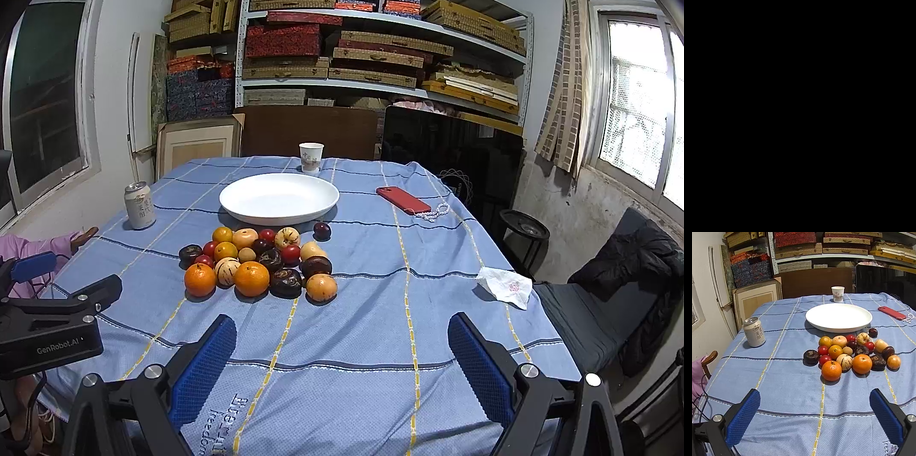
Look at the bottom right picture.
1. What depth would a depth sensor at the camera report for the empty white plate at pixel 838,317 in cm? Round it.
It's 53 centimeters away.
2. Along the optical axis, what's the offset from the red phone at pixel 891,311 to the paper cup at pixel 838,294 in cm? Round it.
13 centimeters behind.
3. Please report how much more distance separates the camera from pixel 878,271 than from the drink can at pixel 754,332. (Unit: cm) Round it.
Estimated 76 centimeters.
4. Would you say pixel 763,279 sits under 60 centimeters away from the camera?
no
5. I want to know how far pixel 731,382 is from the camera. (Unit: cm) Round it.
Somewhere near 31 centimeters.
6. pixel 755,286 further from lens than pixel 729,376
yes
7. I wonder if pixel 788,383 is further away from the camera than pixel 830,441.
yes
